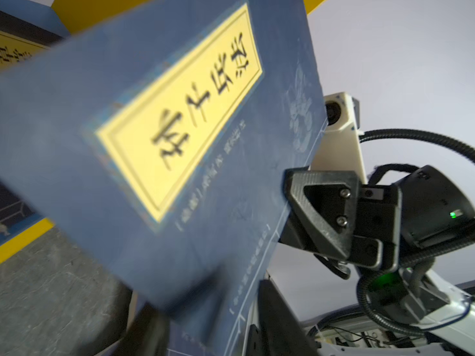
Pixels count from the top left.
> Lateral offset, tool tip to the navy book at x=144, y=131? (Unit: cm) Tell me briefly.
That's 1.7 centimeters to the left.
> How much higher or lower than the tool line is the navy book at x=144, y=131, as seen by the wrist camera? (Unit: cm) Tell me briefly.
7.0 centimeters up in the tool frame.
